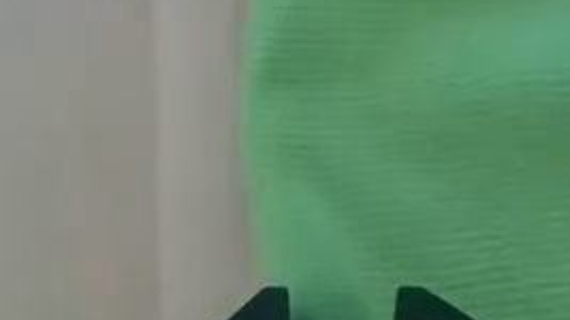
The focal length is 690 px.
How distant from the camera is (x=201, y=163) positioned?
137 mm

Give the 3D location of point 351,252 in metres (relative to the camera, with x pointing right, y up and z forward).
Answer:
(0.011, -0.016, 0.120)

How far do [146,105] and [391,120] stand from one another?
1.98 inches

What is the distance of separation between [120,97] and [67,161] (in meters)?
0.017

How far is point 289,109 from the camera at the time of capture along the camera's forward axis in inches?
5.16

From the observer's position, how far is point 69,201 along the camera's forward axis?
137 mm

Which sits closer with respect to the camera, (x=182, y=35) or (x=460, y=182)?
(x=460, y=182)

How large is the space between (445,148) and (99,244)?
0.223 feet

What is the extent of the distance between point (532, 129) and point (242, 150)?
5.4 cm

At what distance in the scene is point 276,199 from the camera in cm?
12.5

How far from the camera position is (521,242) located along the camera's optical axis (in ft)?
0.385

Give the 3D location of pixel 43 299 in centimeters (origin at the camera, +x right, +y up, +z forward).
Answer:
(-4.6, -2.7, 13.0)

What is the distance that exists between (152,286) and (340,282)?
37 mm

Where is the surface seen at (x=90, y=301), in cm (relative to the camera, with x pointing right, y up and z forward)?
(-3.7, -2.7, 13.0)

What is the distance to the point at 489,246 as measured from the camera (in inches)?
4.61

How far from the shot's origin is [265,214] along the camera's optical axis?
12.5 cm

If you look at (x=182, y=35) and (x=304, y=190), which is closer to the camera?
(x=304, y=190)

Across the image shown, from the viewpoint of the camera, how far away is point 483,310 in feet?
0.372

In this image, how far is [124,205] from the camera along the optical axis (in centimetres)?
13.5

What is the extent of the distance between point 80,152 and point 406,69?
2.62 inches
